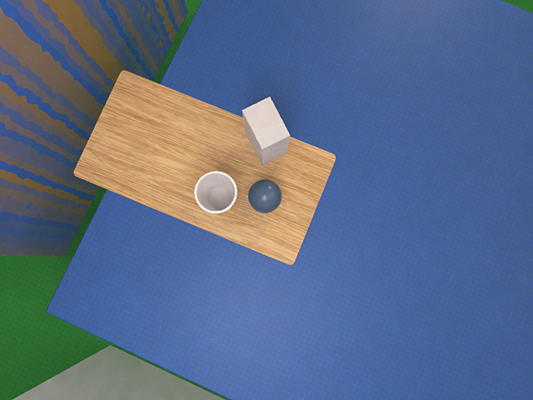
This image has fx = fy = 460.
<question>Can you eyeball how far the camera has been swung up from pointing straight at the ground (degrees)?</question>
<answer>7°.</answer>
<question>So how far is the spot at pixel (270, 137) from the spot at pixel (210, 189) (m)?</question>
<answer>0.16 metres.</answer>
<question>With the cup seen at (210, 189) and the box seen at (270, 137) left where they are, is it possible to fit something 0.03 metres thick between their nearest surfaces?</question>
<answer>Yes.</answer>
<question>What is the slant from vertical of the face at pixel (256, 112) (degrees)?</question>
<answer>90°.</answer>
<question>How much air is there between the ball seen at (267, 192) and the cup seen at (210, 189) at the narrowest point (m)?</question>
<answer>0.02 metres.</answer>
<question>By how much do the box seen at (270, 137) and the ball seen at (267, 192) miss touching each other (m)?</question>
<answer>0.03 metres.</answer>
